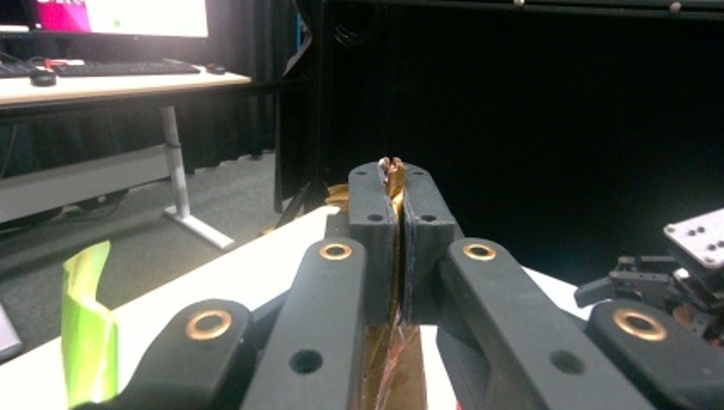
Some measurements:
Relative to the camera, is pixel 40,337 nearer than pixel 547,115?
No
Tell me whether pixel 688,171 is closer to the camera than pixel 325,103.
Yes
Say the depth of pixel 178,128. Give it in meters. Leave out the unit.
2.12
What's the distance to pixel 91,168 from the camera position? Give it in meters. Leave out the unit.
1.47
